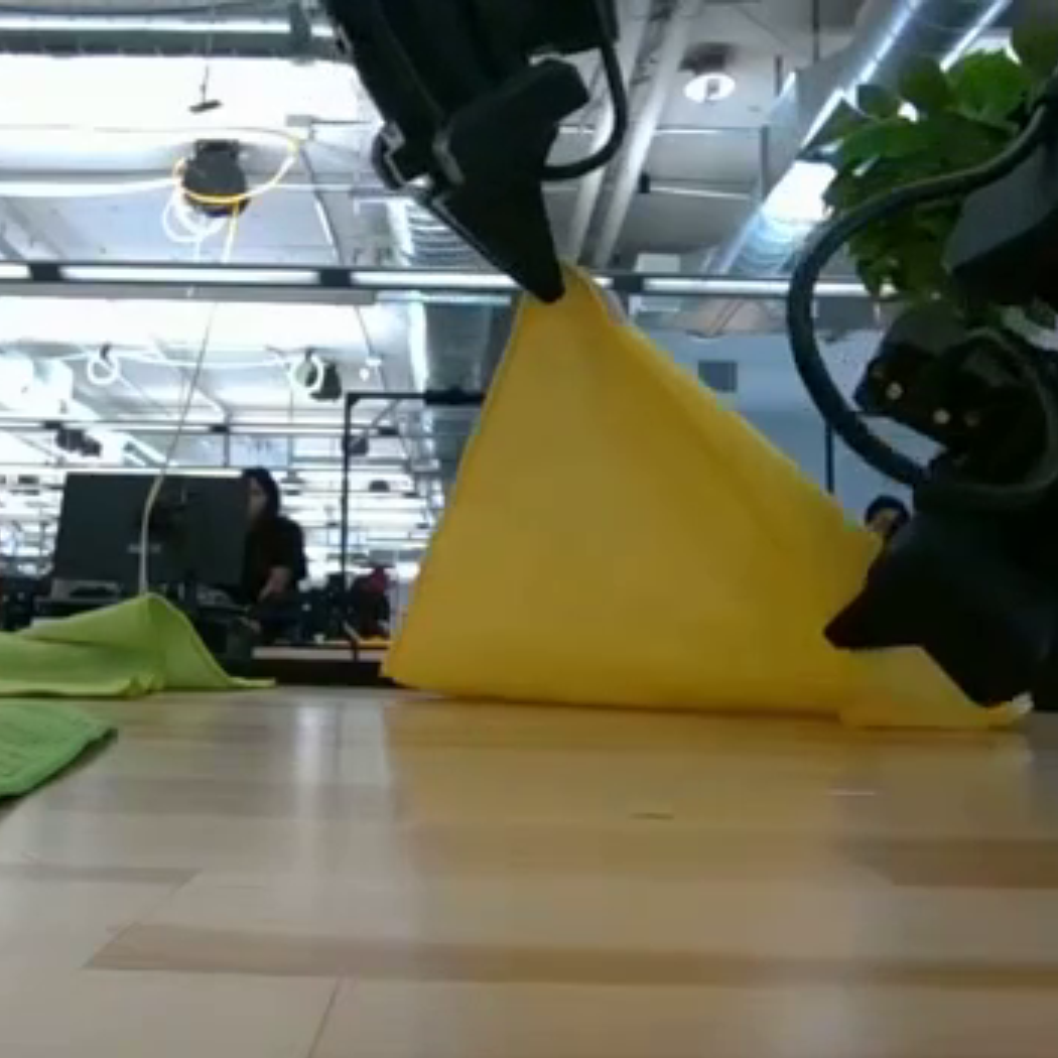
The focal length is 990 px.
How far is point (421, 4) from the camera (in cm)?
39.2
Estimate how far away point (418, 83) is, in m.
0.403
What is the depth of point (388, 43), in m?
0.398
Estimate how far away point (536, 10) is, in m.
0.405
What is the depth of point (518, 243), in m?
0.446
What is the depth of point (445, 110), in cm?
35.0
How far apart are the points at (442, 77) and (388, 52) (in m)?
0.024
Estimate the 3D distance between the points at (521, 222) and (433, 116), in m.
0.089
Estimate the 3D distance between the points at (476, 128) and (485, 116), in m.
0.005
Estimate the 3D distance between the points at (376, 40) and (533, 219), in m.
0.099
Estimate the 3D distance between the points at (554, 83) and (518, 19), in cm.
7.2
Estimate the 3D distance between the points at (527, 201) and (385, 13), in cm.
9.5
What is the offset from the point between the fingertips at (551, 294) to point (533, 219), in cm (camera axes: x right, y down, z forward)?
-1.1, -2.7, -2.7
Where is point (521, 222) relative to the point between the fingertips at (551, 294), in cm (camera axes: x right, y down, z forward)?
-1.6, -2.6, -2.7
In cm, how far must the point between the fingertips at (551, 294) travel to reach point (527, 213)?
4.3
